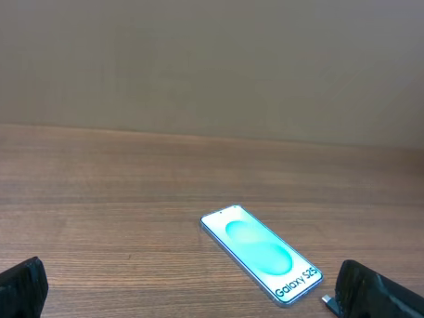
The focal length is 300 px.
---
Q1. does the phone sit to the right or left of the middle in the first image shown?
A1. Right

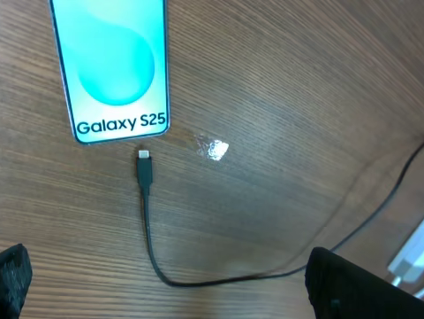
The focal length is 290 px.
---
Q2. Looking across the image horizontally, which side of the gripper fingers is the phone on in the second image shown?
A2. Left

